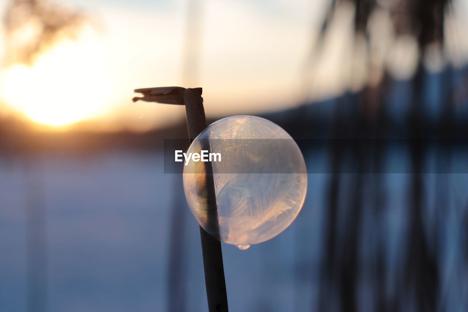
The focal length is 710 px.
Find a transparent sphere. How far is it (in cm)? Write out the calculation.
Location: (245, 180)
Edges: (242, 248), (248, 115)
Size in pixels = sqrt((248 - 242)**2 + (248 - 115)**2) = 133 px
Actual size ~ 5.0 cm
Distance = focal length * actual size / size in pixels = 710 * 5.0 / 133 = 26.7 cm
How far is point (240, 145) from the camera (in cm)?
26.4
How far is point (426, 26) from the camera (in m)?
0.32
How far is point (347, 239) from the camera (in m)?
0.32
